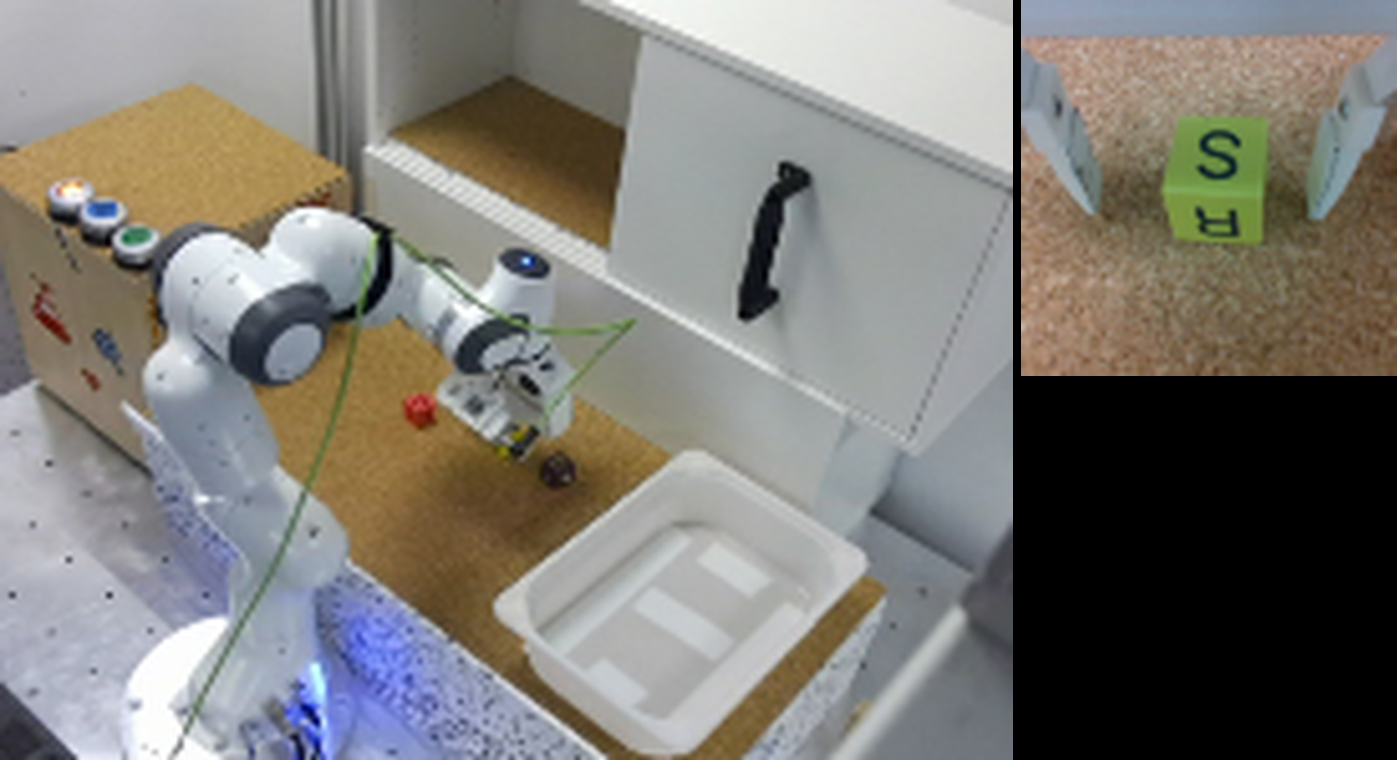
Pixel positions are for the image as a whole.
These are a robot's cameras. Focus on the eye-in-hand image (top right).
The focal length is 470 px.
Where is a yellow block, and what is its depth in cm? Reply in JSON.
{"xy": [1219, 180], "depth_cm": 15.6}
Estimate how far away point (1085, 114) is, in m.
0.225
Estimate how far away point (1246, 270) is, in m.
0.175
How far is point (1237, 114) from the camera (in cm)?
21.9
